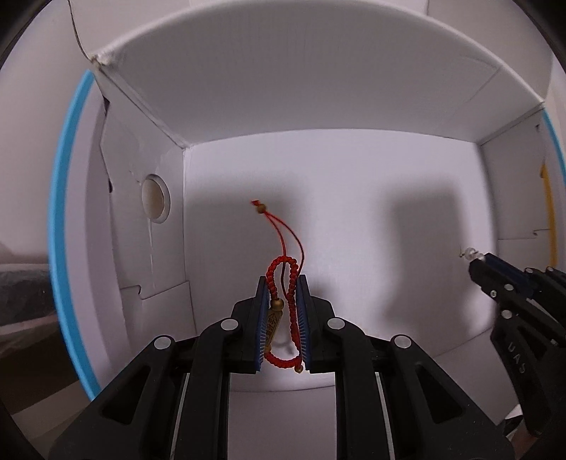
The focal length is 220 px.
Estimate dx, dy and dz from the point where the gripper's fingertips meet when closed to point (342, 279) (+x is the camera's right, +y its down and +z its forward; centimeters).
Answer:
(4.7, 0.1, 3.0)

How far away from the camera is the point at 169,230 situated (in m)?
0.144

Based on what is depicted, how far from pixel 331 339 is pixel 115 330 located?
3.74 inches

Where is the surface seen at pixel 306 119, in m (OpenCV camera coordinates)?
(0.019, -0.087, 0.150)

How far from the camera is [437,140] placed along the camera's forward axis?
0.538 ft

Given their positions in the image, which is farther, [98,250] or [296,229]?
[296,229]

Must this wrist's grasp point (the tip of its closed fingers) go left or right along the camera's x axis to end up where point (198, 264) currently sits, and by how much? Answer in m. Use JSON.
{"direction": "left", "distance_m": 0.065}

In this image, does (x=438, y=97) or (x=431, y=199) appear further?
(x=431, y=199)

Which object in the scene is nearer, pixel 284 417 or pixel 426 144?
pixel 284 417

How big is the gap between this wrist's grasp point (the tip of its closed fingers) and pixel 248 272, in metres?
0.041

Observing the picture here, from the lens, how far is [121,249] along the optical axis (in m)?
0.090

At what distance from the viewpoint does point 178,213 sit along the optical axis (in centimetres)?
15.9

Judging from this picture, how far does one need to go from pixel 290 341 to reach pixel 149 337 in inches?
4.20

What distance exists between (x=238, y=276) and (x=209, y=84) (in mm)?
135

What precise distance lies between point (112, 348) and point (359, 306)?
168 mm

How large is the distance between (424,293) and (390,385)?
14.0 cm

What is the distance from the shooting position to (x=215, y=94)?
0.110 metres

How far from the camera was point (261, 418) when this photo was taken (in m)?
0.123

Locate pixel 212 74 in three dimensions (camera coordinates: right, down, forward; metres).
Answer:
(-0.038, -0.087, 0.092)

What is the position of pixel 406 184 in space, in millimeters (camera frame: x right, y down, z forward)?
(108, -42, 163)

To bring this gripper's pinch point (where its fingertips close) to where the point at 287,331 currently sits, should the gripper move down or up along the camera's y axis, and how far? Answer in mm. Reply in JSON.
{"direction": "down", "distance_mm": 42}

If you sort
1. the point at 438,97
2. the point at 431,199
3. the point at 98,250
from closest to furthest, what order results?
the point at 98,250 < the point at 438,97 < the point at 431,199

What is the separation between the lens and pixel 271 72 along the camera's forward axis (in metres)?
0.097

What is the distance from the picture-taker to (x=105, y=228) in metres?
0.077

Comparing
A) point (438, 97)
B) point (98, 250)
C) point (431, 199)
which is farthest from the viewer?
point (431, 199)

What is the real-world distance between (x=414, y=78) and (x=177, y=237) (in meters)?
0.204

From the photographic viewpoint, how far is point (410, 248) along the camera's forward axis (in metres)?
0.160
